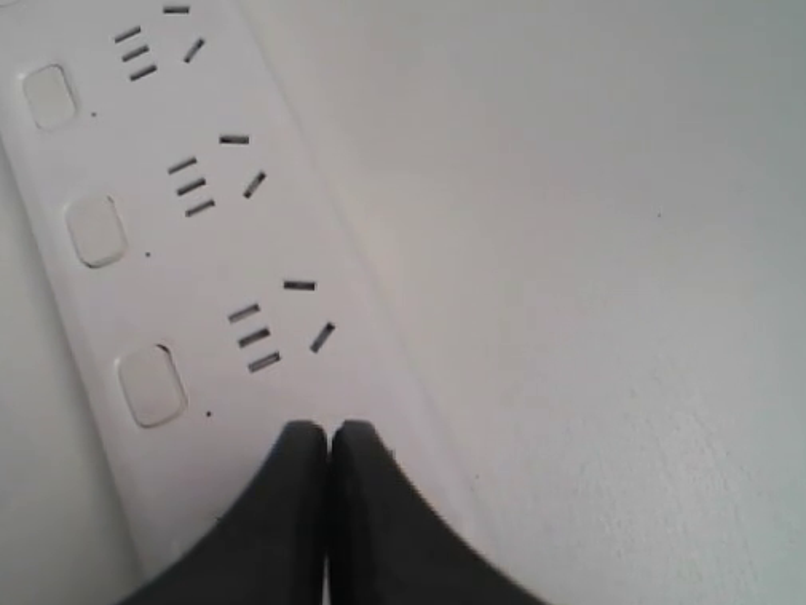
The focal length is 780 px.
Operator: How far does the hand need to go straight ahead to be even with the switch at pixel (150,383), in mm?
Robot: Still 62 mm.
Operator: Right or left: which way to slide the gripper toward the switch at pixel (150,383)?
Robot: Going by the photo, left.
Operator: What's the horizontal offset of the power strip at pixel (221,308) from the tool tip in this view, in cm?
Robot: 2.4 cm left to line up with the power strip at pixel (221,308).
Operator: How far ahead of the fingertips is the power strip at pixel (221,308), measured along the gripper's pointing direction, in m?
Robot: Estimated 0.071 m.
